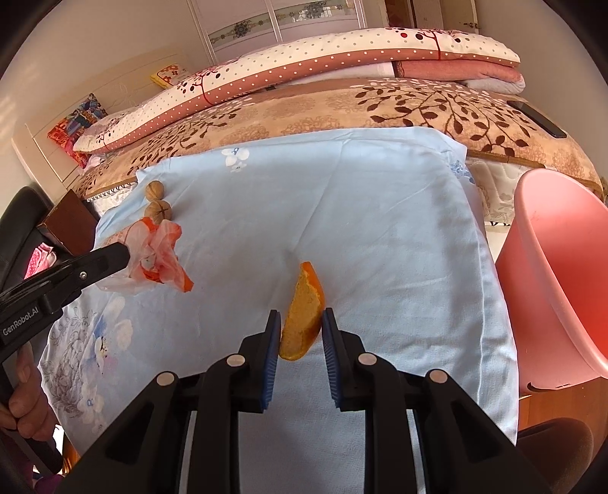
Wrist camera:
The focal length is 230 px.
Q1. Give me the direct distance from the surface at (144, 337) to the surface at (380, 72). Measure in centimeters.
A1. 63.8cm.

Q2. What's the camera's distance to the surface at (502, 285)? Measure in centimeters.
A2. 15.3cm.

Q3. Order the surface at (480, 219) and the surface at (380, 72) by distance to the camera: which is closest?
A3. The surface at (480, 219).

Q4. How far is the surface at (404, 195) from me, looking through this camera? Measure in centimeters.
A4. 19.4cm.

